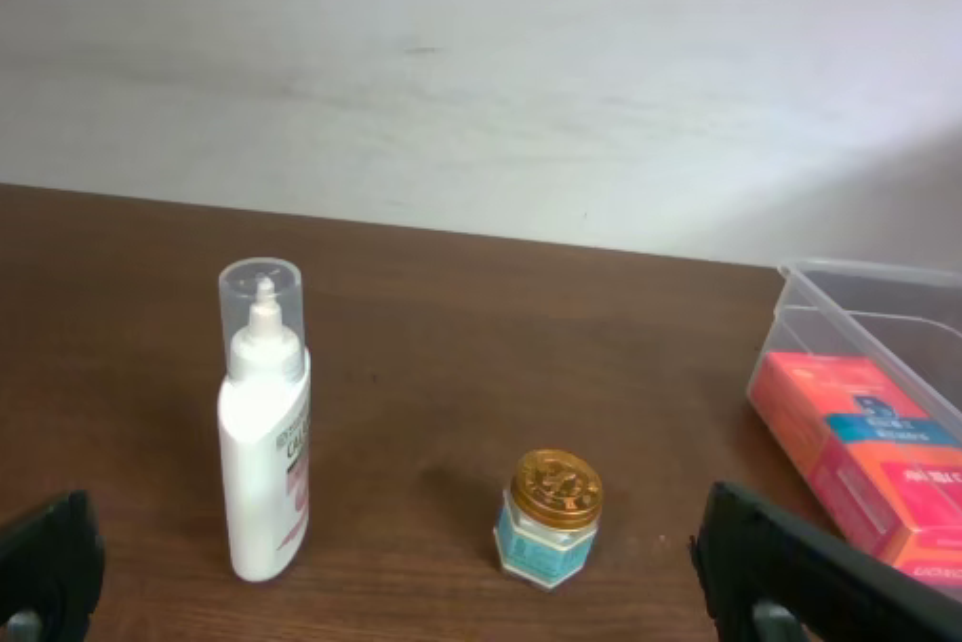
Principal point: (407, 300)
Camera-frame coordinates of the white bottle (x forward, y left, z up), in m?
(0.226, 0.052, -0.031)

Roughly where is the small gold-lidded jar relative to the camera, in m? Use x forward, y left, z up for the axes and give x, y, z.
(0.263, -0.059, -0.097)

